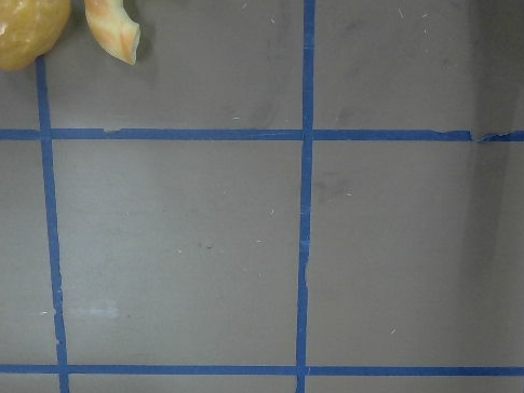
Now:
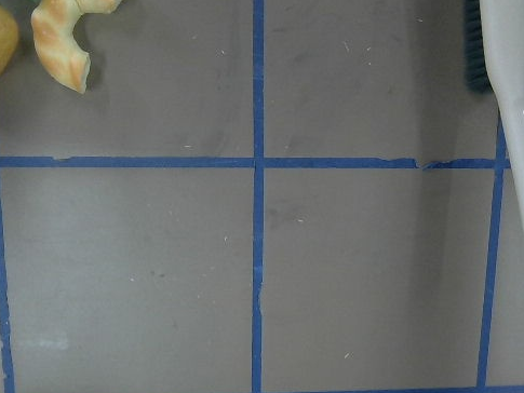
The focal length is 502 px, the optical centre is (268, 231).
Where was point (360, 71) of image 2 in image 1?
[414, 39]
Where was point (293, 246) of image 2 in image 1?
[341, 220]
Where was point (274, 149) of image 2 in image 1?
[324, 121]
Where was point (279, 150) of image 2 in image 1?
[329, 122]
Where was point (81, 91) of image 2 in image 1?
[131, 62]
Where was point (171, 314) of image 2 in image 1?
[217, 286]
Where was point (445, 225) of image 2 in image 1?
[500, 200]
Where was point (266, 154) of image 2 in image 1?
[315, 126]
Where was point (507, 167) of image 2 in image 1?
out of view
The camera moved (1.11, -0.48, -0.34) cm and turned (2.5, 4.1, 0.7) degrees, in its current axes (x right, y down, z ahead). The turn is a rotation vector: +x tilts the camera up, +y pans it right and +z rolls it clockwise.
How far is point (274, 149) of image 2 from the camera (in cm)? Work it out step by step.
Same point in image 1: (324, 121)
Lens distortion: small
Corrected for the turn = (324, 121) rotated by (-2.5, -4.1, -0.7) degrees = (286, 144)
Shift in x = 286 − 274 = 12 px
Pixels from centre = 286 − 268 = 18 px
Depth = (focal length × move right − pixels from centre × move ahead) ÷ shift = (502 × 1.11 − 18 × (-0.34)) ÷ 12 = (557.22 − (-6.12)) ÷ 12 = 563.34 ÷ 12 = 46.9 cm
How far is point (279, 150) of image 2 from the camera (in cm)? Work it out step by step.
Same point in image 1: (329, 122)
Lens distortion: small
Corrected for the turn = (329, 122) rotated by (-2.5, -4.1, -0.7) degrees = (291, 145)
Shift in x = 291 − 279 = 12 px
Pixels from centre = 291 − 268 = 23 px
Depth = (focal length × move right − pixels from centre × move ahead) ÷ shift = (502 × 1.11 − 23 × (-0.34)) ÷ 12 = (557.22 − (-7.82)) ÷ 12 = 565.04 ÷ 12 = 47.1 cm
